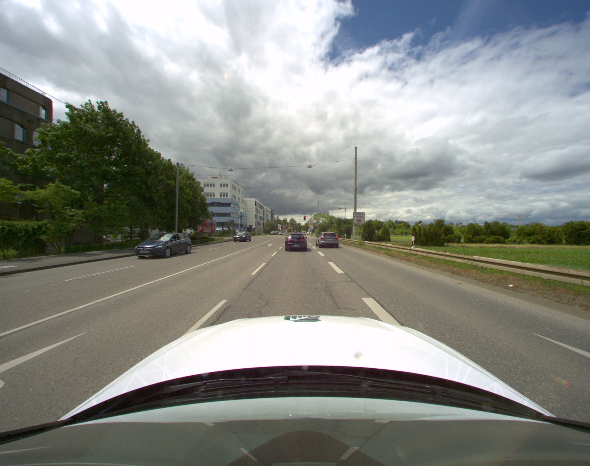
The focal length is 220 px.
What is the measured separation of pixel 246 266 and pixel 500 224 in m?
62.7

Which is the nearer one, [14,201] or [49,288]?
[49,288]

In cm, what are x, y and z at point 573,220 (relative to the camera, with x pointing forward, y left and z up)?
(4964, -6158, 239)

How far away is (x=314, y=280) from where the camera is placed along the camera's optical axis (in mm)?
6958

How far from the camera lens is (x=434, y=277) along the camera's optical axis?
7.09m

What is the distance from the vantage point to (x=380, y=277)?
286 inches

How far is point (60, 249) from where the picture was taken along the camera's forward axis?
14099 millimetres

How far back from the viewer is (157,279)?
7.29m

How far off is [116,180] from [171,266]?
12.4 m

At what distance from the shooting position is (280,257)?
13423mm

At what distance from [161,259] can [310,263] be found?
29.9 feet

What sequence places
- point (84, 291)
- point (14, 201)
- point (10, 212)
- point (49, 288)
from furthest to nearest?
point (10, 212)
point (14, 201)
point (49, 288)
point (84, 291)

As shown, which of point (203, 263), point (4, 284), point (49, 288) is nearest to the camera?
point (49, 288)

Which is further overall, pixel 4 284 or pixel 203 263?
pixel 203 263

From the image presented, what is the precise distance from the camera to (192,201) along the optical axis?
34637 mm

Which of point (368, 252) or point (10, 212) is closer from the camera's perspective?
point (368, 252)

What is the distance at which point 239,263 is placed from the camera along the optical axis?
35.3ft

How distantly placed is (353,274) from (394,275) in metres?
1.35

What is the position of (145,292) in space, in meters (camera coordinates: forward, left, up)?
(5.58, 3.88, -1.53)

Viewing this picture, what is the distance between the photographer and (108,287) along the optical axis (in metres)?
6.39

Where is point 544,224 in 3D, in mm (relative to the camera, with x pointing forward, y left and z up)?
(49916, -55381, 1722)

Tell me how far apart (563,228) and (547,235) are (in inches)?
226

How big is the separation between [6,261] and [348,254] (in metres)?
17.9
